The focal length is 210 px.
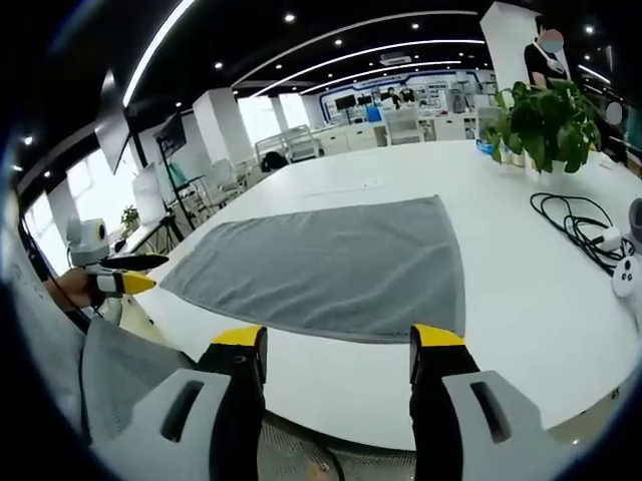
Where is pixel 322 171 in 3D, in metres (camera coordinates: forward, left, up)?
(0.937, 0.045, 0.283)

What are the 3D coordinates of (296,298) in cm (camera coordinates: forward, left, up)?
(31.4, 5.5, -9.8)

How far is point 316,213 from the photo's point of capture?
55.4 centimetres

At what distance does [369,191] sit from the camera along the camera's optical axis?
587 millimetres

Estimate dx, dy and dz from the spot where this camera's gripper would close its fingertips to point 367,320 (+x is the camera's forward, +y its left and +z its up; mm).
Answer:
(121, -32, -52)

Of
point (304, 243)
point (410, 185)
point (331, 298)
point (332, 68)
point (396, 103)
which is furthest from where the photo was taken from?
point (332, 68)

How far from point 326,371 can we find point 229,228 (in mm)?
594

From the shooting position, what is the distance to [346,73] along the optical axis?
17.813 ft

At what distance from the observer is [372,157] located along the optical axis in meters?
0.938

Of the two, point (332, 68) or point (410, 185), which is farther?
point (332, 68)

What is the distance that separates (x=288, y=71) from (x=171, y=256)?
5.969 metres

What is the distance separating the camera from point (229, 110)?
12.644 ft

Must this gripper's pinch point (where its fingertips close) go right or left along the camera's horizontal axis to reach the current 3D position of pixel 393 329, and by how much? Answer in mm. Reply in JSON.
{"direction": "right", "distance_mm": 61}

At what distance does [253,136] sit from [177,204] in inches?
152.10

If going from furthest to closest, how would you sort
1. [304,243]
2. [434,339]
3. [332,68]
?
[332,68], [304,243], [434,339]

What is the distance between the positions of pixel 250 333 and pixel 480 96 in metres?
3.967

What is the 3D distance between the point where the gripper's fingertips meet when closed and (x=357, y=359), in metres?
0.117

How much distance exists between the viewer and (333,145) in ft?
9.758

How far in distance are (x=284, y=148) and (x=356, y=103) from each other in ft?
11.407

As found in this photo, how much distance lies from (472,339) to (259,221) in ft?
2.007

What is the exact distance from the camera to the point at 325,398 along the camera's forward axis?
0.174 meters

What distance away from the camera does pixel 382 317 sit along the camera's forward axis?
24.6 centimetres

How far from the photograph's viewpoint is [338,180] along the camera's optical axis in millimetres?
759

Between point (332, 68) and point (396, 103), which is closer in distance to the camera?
point (396, 103)

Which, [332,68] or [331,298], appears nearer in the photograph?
[331,298]

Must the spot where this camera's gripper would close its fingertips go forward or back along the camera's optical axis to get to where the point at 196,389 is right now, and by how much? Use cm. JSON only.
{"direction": "back", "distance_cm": 8.2}

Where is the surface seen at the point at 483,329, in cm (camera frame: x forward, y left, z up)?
(18.1, -17.2, -10.9)
